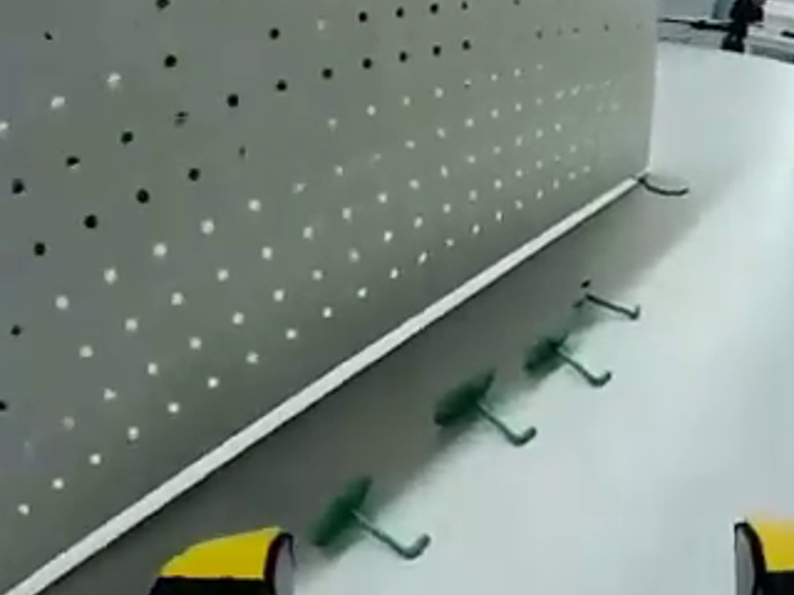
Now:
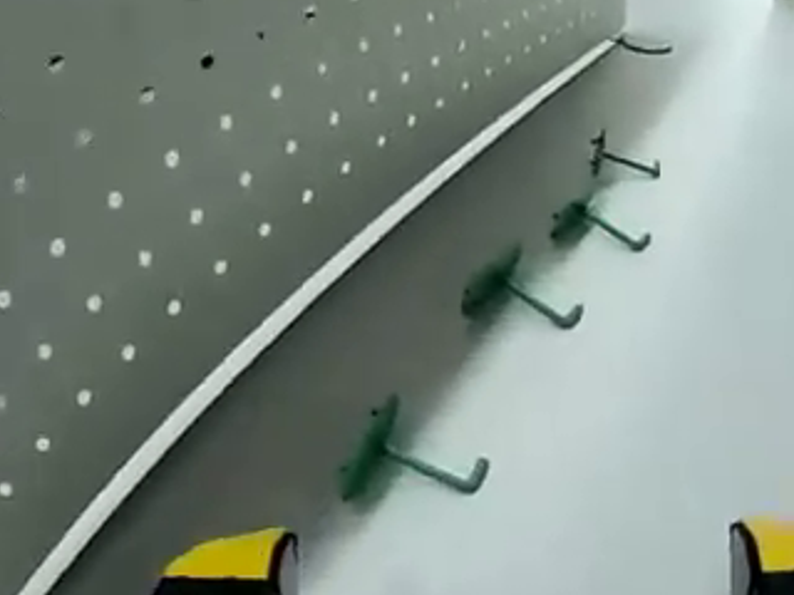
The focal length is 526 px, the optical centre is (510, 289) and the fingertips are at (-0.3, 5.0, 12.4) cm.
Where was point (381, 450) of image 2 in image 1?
[351, 515]
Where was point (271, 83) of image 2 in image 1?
[303, 224]
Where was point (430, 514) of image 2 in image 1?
[379, 573]
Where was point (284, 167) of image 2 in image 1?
[311, 289]
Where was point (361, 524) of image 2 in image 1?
[323, 572]
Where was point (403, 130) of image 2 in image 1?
[414, 265]
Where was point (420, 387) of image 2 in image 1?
[388, 475]
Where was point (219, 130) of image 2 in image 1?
[259, 256]
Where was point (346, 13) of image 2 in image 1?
[368, 170]
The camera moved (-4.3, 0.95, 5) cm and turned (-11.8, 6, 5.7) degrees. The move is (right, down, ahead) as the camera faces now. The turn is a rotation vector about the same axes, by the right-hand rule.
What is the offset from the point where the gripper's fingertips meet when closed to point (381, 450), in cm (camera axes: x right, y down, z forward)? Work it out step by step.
In image 1: (351, 515)
Lens distortion: too large to triangulate
Depth by eye ≈ 18.2 cm
Right of the camera ≈ -4.7 cm
Down from the camera ≈ 5.9 cm
Offset = (right, down, depth) - fingertips = (-4.7, 5.9, 18.2) - (-0.3, 5.0, 12.4) = (-4.4, 0.9, 5.8) cm
Between the fingers? no
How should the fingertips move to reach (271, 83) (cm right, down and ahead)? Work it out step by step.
In image 1: (303, 224)
Lens distortion: too large to triangulate
Depth by eye ≈ 17.9 cm
Right of the camera ≈ -9.3 cm
Down from the camera ≈ -8.1 cm
Offset = (right, down, depth) - fingertips = (-9.3, -8.1, 17.9) - (-0.3, 5.0, 12.4) = (-9.0, -13.1, 5.5) cm
Between the fingers? no
